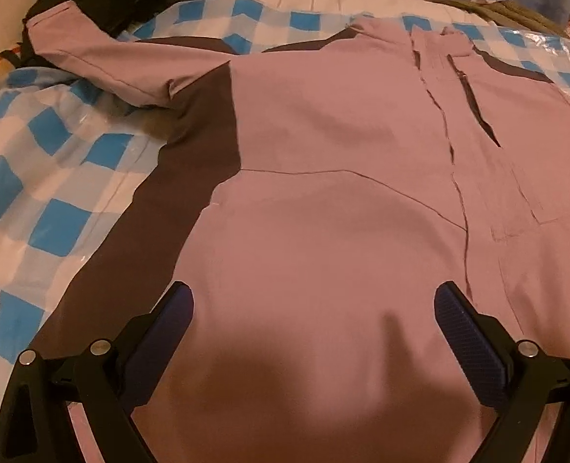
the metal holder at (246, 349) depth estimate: No metal holder in view.
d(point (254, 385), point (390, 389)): 6.6 cm.
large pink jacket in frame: Yes.
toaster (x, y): Not found.
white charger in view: No.
